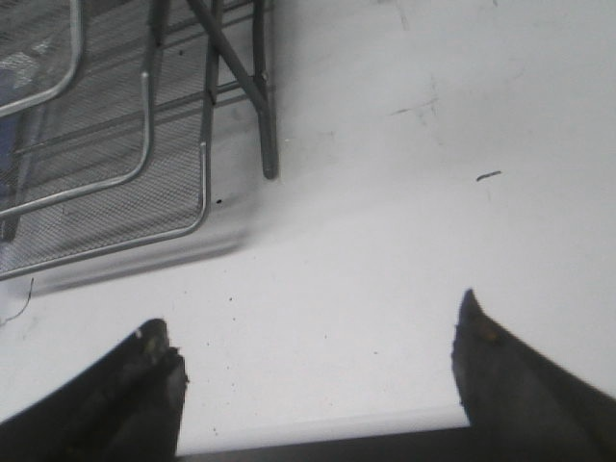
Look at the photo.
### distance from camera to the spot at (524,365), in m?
Close to 0.084 m.

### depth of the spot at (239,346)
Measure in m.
Somewhere near 0.317 m.

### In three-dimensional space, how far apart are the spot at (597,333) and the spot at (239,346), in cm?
20.8 cm

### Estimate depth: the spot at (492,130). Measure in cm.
31.2 cm from the camera.

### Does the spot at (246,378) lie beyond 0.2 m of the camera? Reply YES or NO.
YES.

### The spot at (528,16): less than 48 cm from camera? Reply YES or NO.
YES.

